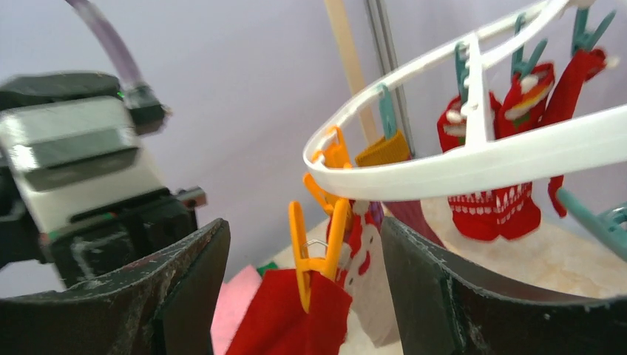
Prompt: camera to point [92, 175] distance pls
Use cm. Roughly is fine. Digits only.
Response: 14

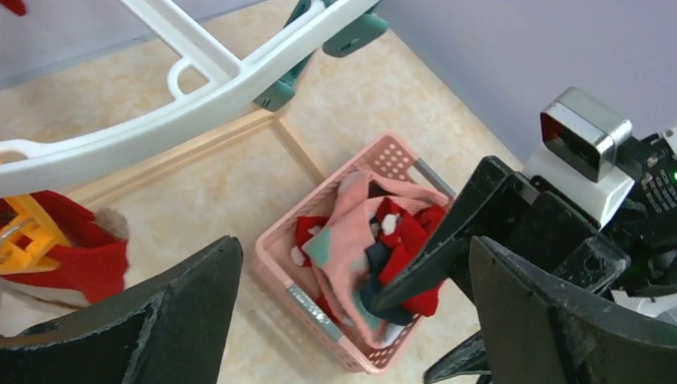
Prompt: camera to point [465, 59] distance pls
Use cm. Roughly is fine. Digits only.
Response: 93

